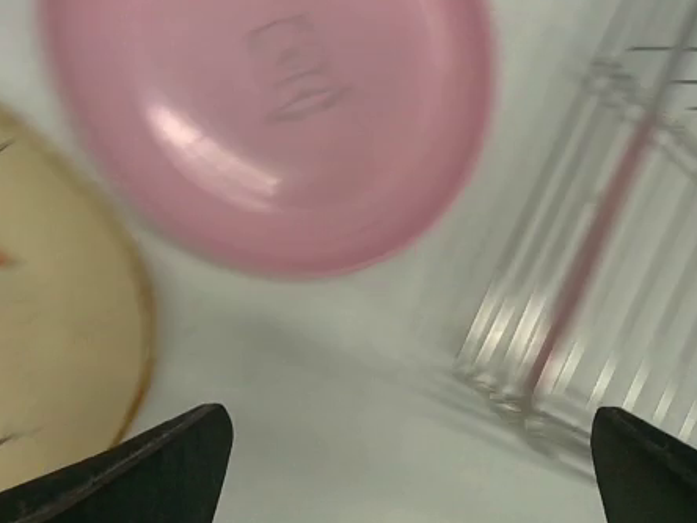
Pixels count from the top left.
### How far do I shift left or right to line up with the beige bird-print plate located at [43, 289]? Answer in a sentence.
Centering the tool tip on the beige bird-print plate located at [43, 289] calls for a sideways translation of 15.1 cm to the left.

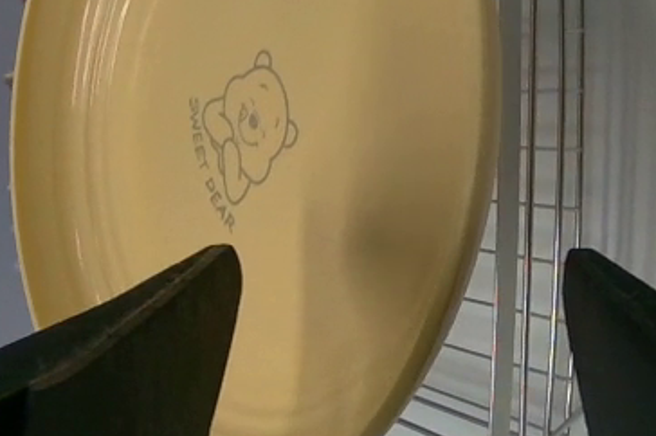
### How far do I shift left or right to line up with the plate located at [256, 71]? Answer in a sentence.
Centering the tool tip on the plate located at [256, 71] calls for a sideways translation of 3.9 cm to the left.

